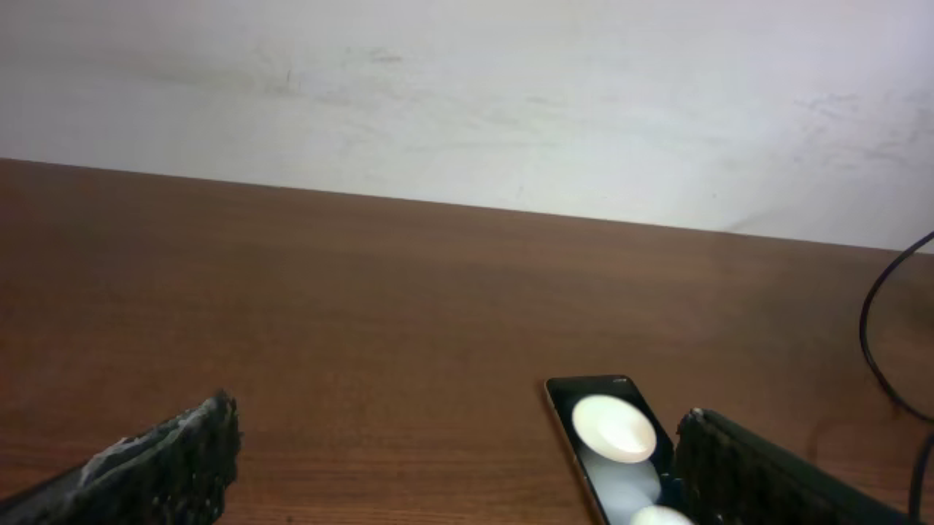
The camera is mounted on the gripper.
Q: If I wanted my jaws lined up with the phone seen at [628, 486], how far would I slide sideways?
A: 9.7 cm right, more or less.
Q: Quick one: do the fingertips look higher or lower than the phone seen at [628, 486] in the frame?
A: In the frame, the fingertips appear higher than the phone seen at [628, 486].
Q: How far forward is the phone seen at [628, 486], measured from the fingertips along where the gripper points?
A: Approx. 12.5 cm.
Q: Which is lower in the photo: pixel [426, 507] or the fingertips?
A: In the photo, pixel [426, 507] appears lower than the fingertips.
